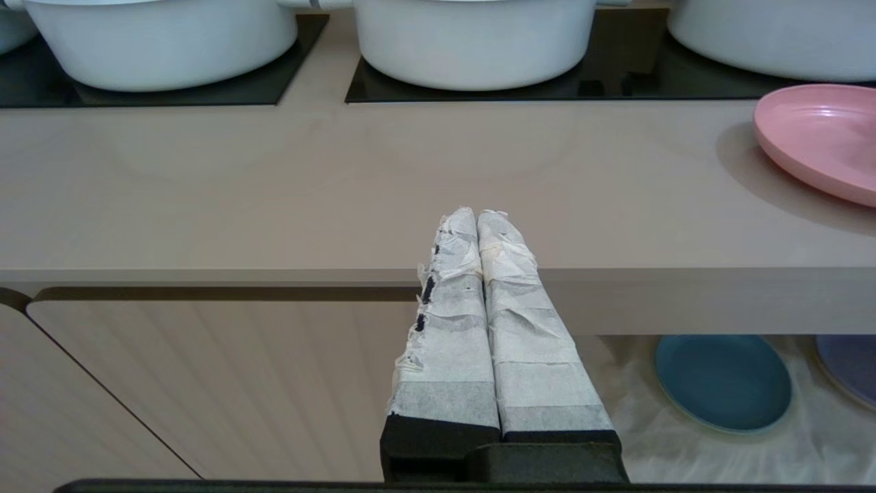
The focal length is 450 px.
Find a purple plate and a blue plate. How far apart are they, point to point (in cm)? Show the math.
Purple plate: at (851, 363), depth: about 63.7 cm
Blue plate: at (723, 383), depth: about 65.4 cm
Gap across the image: about 17.9 cm
Depth gap = 65.4 - 63.7 = 1.7 cm
Distance = sqrt(gap across the image^2 + depth gap^2) = sqrt(17.9^2 + 1.7^2) = 18.0 cm
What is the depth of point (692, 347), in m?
0.696
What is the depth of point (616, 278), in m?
0.309
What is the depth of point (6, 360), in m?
0.383
